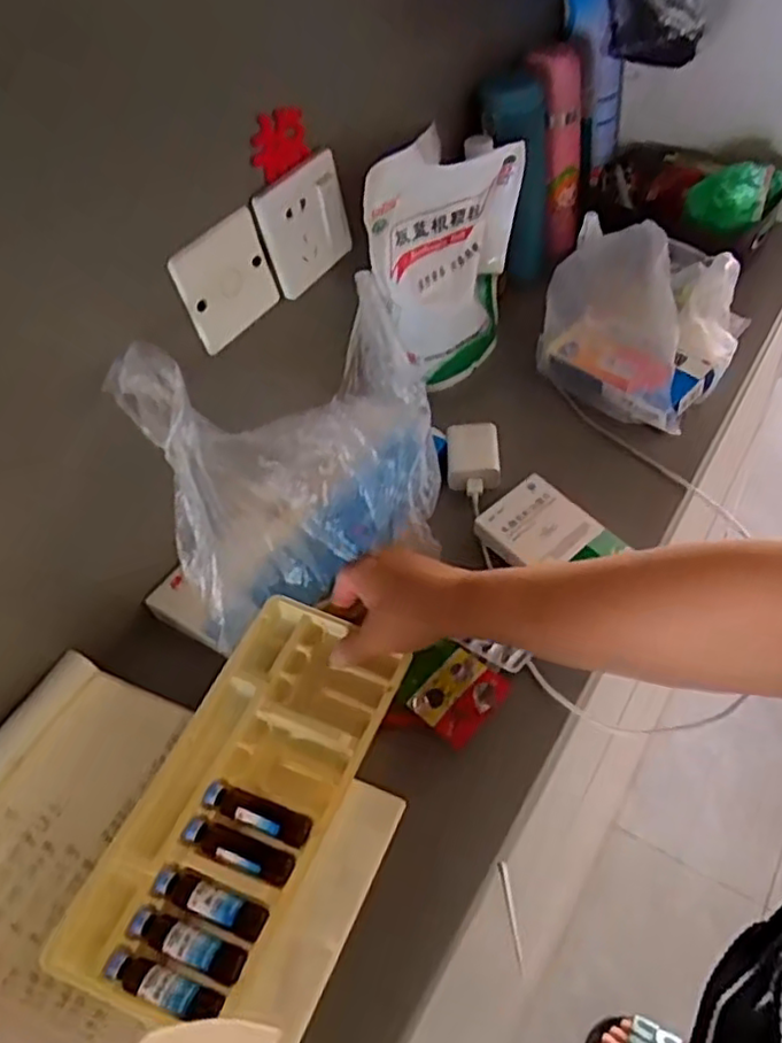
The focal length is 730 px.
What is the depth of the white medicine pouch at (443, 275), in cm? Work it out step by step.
Opposite edges: (473, 144), (431, 393)
Real span ≈ 23.1 cm
Span in pixels = √((473 − 431)² + (393 − 144)²) = 253 px
Depth = focal length × real span ÷ span in pixels = 730 × 23.1 ÷ 253 = 66.7 cm
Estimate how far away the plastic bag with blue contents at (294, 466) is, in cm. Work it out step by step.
Opposite edges: (129, 346), (247, 629)
Real span ≈ 21.9 cm
Span in pixels = √((247 − 129)² + (629 − 346)²) = 307 px
Depth = focal length × real span ÷ span in pixels = 730 × 21.9 ÷ 307 = 52.1 cm
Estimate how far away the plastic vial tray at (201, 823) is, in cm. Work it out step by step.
Opposite edges: (345, 623), (145, 1023)
Real span ≈ 28.5 cm
Span in pixels = √((345 − 145)² + (1023 − 623)²) = 447 px
Depth = focal length × real span ÷ span in pixels = 730 × 28.5 ÷ 447 = 46.5 cm
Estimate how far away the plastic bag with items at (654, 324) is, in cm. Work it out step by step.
Opposite edges: (549, 281), (733, 357)
Real span ≈ 18.7 cm
Span in pixels = √((733 − 549)² + (357 − 281)²) = 199 px
Depth = focal length × real span ÷ span in pixels = 730 × 18.7 ÷ 199 = 68.6 cm
